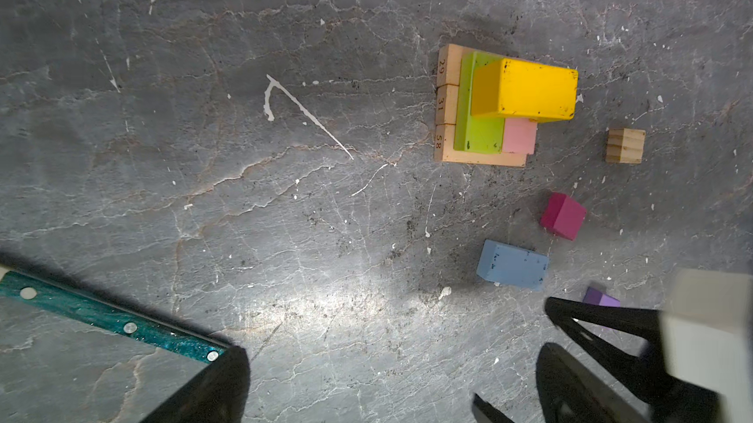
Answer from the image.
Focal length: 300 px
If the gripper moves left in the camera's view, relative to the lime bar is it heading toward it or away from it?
away from it
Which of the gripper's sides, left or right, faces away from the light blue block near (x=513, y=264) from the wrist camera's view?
left
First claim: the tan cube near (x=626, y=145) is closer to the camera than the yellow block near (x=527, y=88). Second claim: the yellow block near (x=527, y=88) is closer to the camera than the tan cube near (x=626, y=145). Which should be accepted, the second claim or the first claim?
the second claim
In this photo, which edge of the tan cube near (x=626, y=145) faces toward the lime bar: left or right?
left
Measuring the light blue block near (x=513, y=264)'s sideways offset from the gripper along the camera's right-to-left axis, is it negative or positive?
negative
